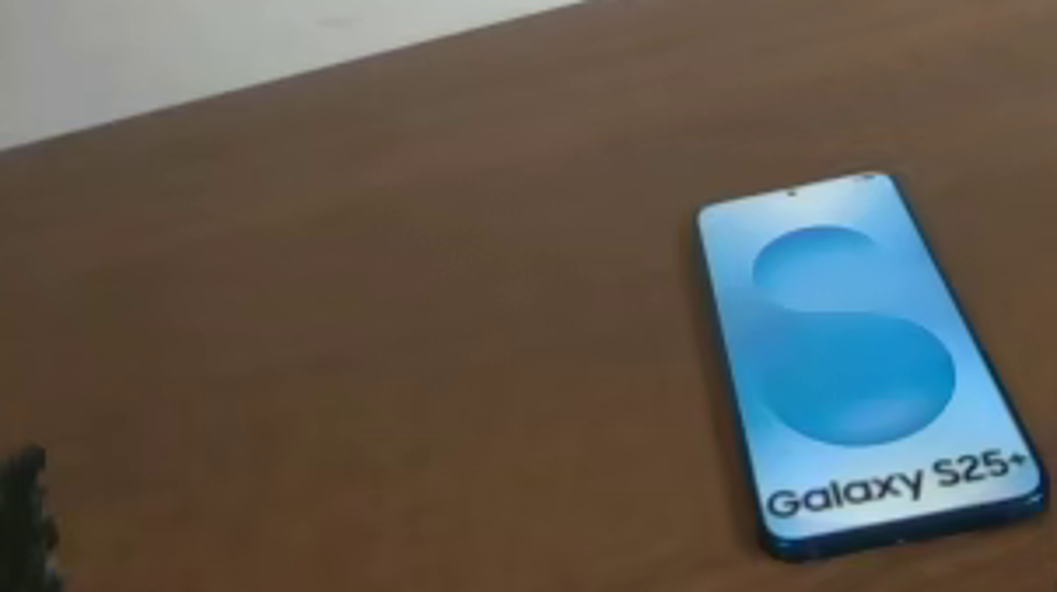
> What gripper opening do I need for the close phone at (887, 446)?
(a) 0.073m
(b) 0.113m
(a)
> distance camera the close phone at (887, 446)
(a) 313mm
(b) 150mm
(a)
